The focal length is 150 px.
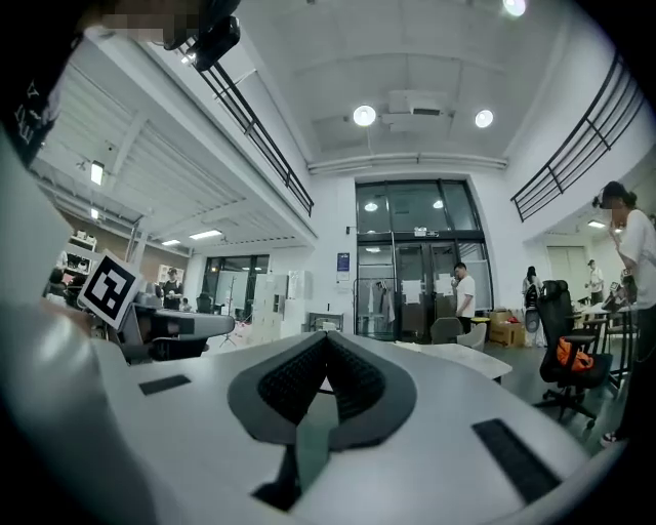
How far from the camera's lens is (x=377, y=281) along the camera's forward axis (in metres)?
3.218

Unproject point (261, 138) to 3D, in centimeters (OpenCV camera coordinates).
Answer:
(-111.9, -197.6, 208.0)

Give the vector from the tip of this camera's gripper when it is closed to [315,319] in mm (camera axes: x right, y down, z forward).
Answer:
(-305, 1276, 3134)

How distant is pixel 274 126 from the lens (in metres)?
2.606

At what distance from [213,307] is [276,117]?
5.893 metres

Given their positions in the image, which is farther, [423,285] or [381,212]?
[381,212]

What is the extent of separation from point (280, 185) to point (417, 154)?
3.586 meters

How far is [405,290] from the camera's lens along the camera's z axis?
332.0 centimetres

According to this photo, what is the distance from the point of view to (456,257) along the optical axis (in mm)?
3152

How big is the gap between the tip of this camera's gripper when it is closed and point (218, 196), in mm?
3082

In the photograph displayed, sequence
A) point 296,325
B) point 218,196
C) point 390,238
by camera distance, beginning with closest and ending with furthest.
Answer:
point 218,196, point 296,325, point 390,238

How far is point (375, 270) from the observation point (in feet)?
11.862

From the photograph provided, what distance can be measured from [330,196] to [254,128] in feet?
8.517

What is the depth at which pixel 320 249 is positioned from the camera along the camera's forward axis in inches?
150.08

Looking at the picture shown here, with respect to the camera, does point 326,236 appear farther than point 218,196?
Yes

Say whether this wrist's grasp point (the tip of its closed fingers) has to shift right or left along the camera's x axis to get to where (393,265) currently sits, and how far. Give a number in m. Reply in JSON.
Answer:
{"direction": "right", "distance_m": 1.509}

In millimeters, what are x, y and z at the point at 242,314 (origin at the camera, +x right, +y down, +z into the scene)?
(-2640, 1698, 4207)

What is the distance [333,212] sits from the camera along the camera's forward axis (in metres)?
3.997

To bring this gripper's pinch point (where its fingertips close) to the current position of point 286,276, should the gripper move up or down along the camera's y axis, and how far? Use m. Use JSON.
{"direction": "down", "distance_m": 0.352}

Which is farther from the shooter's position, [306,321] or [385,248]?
[385,248]

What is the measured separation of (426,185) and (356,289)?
3.647 m

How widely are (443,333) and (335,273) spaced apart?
242.1 centimetres

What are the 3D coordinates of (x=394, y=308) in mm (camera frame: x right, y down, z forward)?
(1452, 1122, 3263)

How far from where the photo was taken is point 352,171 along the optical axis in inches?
164.48

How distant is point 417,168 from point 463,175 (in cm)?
144.0

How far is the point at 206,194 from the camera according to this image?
215.4 centimetres

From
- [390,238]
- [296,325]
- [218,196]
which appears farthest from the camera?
[390,238]
